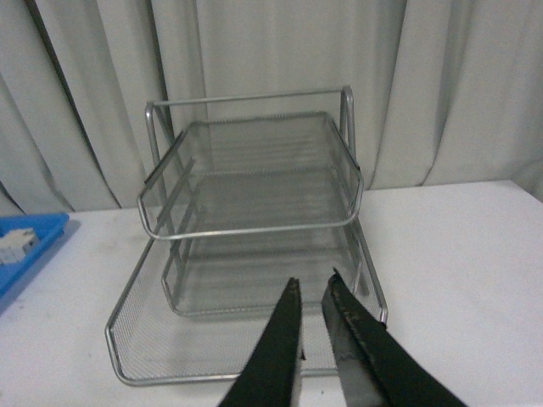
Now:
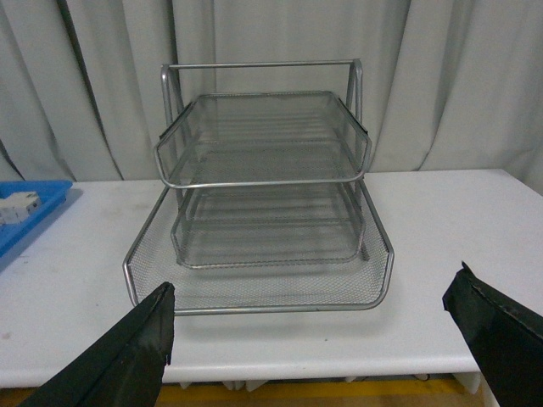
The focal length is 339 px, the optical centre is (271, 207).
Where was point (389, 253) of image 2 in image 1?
[382, 310]
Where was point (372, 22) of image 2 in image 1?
[365, 40]
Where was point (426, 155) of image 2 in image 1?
[429, 170]
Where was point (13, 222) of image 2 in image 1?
[10, 262]
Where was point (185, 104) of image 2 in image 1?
[176, 134]
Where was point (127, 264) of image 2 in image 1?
[110, 329]
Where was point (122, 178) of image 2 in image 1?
[120, 206]
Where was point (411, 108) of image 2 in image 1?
[411, 125]
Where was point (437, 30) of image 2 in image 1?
[433, 44]
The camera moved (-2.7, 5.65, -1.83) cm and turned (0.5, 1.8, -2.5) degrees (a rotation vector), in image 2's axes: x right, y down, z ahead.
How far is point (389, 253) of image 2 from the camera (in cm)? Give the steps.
In image 1: (382, 310)
Lens distortion: small
Corrected for the turn = (382, 310) rotated by (-0.5, -1.8, 2.5) degrees = (366, 317)
Parallax in y = 317 - 253 = 64 px
Pixels from centre = 317 - 207 = 110 px
Depth = (focal length * move down - pixels from centre * move ahead) / parallax = (339 * 5.65 - 110 * (-1.83)) / 64 = (1915.35 - (-201.3)) / 64 = 2116.65 / 64 = 33.1 cm
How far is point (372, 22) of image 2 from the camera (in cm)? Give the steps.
In image 1: (365, 40)
Lens distortion: small
Corrected for the turn = (365, 40) rotated by (-0.5, -1.8, 2.5) degrees = (360, 49)
Parallax in y = 49 - 22 = 27 px
Pixels from centre = 49 - 207 = -158 px
Depth = (focal length * move down - pixels from centre * move ahead) / parallax = (339 * 5.65 - (-158) * (-1.83)) / 27 = (1915.35 - 289.14) / 27 = 1626.21 / 27 = 60.2 cm
